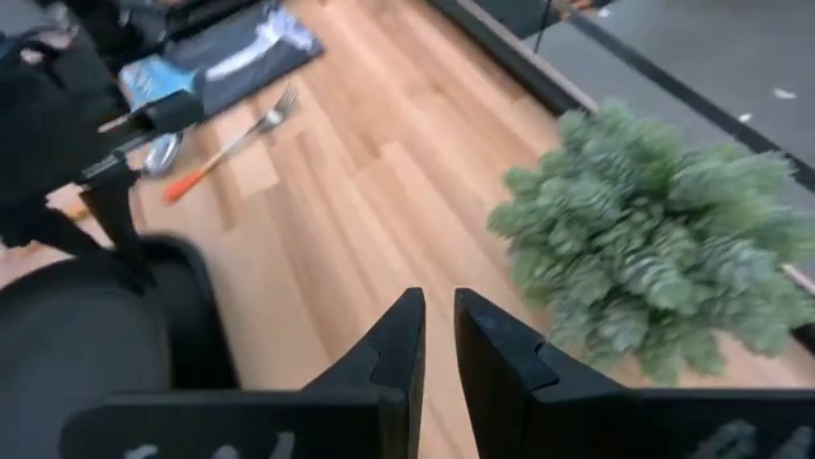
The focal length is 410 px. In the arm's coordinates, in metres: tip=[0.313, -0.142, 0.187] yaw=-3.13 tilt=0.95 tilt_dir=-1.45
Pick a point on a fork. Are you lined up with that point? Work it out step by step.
Fork: at (247, 137)
Going straight down, the gripper lands at: (467, 424)
Error right in the image ~ -0.210 m
Error up in the image ~ 0.282 m
Image right, in the arm's axes = (cos(yaw), sin(yaw)) = (cos(-3.13), sin(-3.13)) = (-1.000, -0.012)
Image up, in the arm's axes = (-sin(yaw), cos(yaw)) = (0.012, -1.000)
Move = error right * image right + error up * image up = -0.210 * (-1.000, -0.012) + 0.282 * (0.012, -1.000) = (0.213, -0.279) m
Target = tip + move = (0.313, -0.142) + (0.213, -0.279) = (0.526, -0.421) m
Length of the move = sqrt(0.213**2 + (-0.279)**2) = 0.351 m
Lined up (within 0.02 m)? 0.351 >= 0.02, so no
